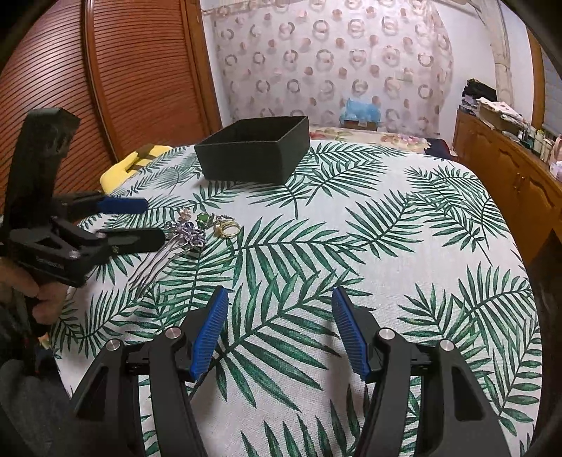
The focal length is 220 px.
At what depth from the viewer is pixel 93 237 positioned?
0.095 metres

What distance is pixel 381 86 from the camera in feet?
4.797

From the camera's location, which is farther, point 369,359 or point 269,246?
point 269,246

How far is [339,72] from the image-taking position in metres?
1.508

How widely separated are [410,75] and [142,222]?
7.197ft

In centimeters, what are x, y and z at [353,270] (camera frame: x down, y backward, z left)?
(2.5, -15.8, -5.6)

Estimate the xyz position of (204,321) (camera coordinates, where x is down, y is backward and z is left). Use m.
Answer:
(0.035, -0.083, 0.032)

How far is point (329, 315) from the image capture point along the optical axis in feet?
0.441

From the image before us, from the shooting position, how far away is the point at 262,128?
1.102 ft

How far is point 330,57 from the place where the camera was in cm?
142.6

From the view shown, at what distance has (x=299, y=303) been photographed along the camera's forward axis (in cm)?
14.5

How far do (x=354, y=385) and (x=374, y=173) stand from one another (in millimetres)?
248

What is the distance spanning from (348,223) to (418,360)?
0.484 feet

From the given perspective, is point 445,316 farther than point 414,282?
No

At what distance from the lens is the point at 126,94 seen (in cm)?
66.2

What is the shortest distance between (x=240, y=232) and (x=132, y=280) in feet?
0.400

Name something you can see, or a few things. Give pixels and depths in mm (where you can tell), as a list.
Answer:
- slatted wardrobe door (141, 70)
- ring-patterned curtain (334, 60)
- palm-print counter (351, 225): 193 mm
